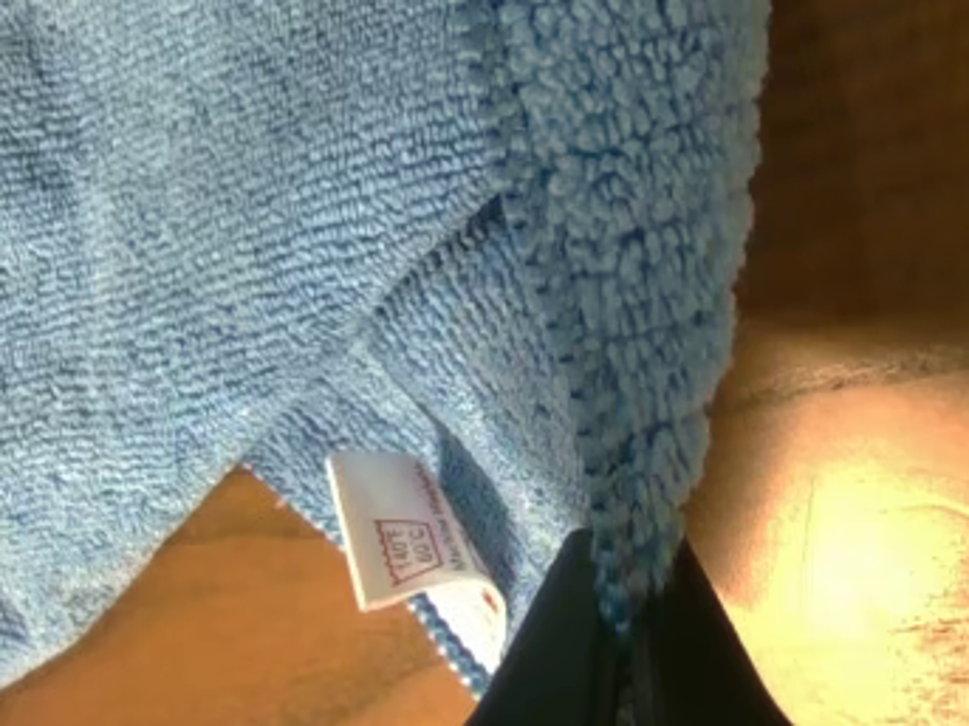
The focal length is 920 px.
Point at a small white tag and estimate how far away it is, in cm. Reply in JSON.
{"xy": [411, 555], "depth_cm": 12.8}
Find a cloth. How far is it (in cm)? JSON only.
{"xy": [241, 49], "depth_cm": 12.4}
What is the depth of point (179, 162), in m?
0.131
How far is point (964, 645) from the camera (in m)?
0.117
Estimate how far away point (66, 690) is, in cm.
18.6
